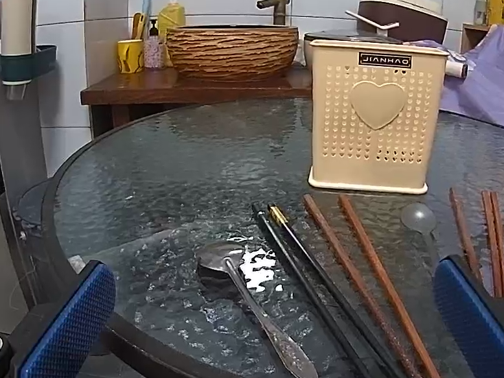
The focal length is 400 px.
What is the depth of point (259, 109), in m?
0.796
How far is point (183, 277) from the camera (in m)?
0.282
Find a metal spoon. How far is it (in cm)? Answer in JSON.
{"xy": [257, 304], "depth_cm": 24.4}
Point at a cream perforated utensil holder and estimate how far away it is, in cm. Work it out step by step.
Pixel: (375, 116)
Opposite edges: (313, 113), (436, 120)
Span in pixels = √((436 - 313)² + (120 - 113)²) = 123 px
Actual span ≈ 13.2 cm
Distance = focal length × actual span / span in pixels = 400 × 13.2 / 123 = 42.9 cm
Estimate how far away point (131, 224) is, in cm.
35.2
